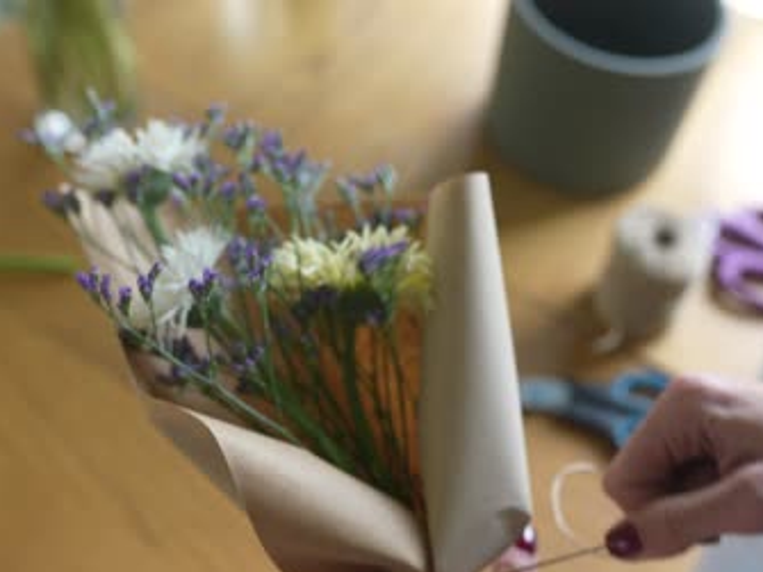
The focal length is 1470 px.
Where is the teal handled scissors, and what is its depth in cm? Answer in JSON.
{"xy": [597, 402], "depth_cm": 109.5}
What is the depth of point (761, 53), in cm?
136.7
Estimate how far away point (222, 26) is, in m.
1.32
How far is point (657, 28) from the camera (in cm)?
122.1
